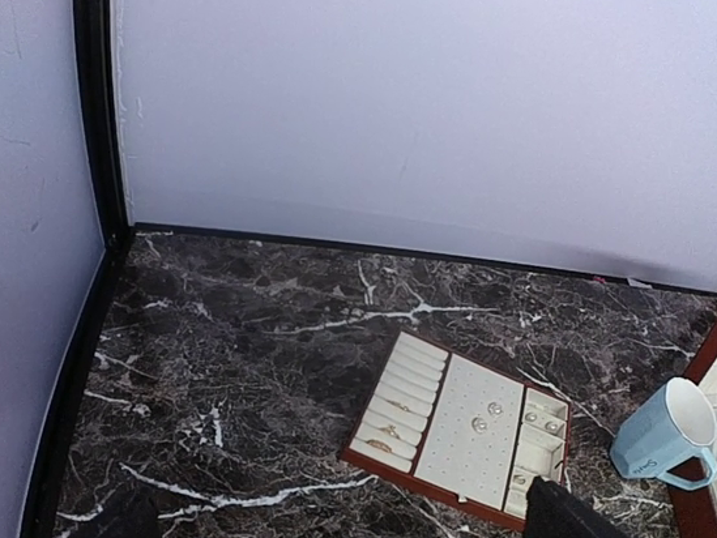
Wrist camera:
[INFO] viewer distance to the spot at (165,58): 40.2 cm
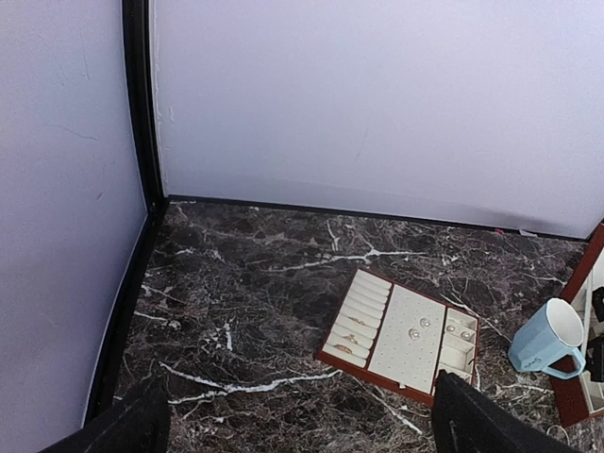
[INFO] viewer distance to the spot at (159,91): 44.2 cm
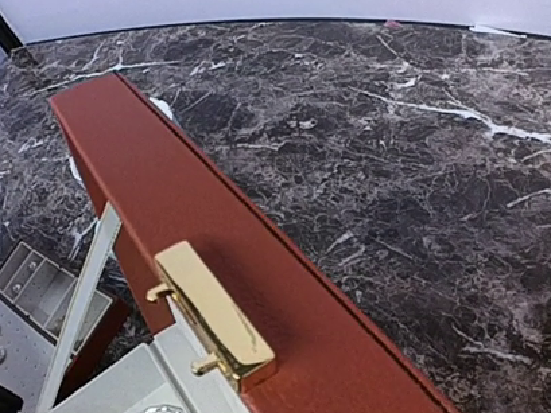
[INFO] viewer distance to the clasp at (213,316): 8.1 cm
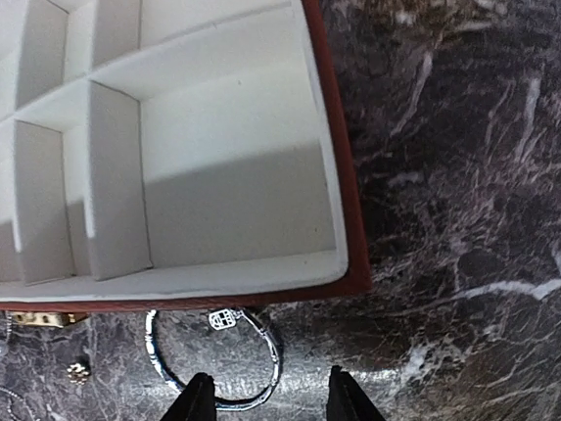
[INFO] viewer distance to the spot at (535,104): 11.4 cm
